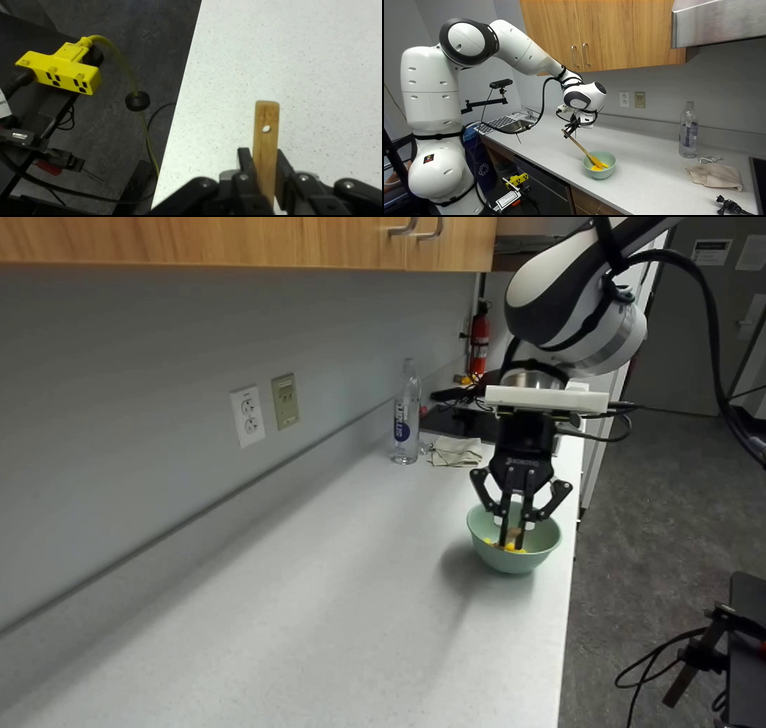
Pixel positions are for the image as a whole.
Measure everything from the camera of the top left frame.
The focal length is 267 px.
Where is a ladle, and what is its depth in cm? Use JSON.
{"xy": [266, 146], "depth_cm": 14.7}
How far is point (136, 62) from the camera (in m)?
1.47
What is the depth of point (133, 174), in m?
1.13
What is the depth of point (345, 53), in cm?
42.9
